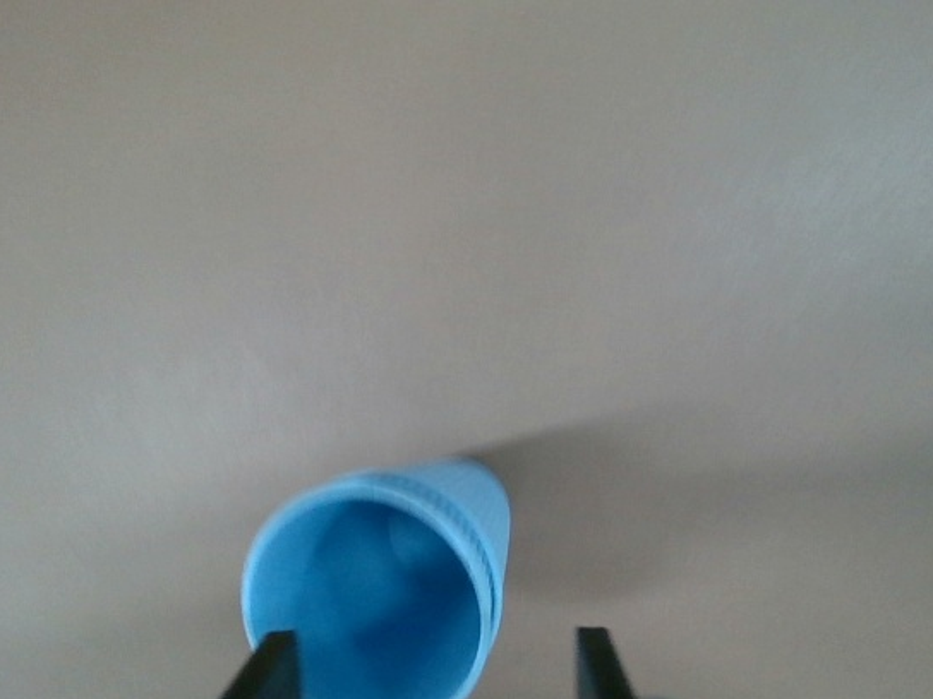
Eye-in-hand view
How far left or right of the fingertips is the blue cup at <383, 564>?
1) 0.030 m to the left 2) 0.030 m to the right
1
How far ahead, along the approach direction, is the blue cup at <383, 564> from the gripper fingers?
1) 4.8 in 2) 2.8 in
1
